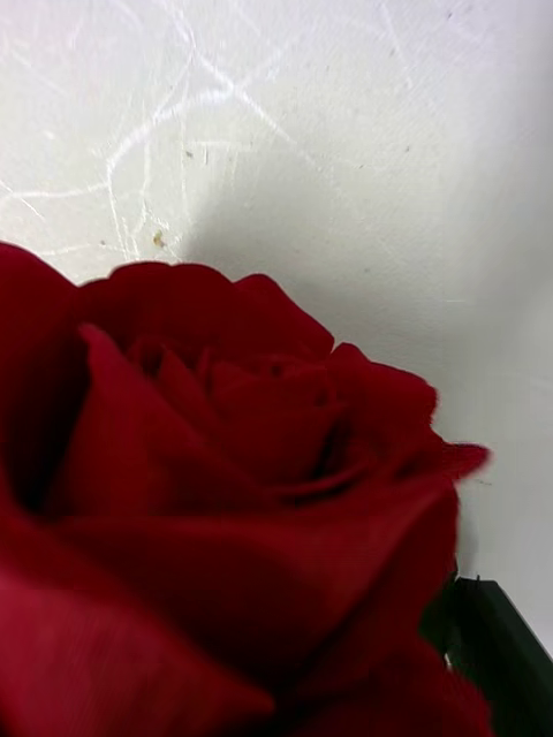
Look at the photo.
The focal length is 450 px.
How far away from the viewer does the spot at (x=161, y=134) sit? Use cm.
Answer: That's 8.4 cm.
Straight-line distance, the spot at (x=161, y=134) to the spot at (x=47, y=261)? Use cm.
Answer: I get 3.6 cm.
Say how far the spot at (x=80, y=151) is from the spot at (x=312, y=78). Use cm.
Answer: My estimate is 4.6 cm.
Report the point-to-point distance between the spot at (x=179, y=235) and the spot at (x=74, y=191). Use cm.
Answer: Just about 2.3 cm.
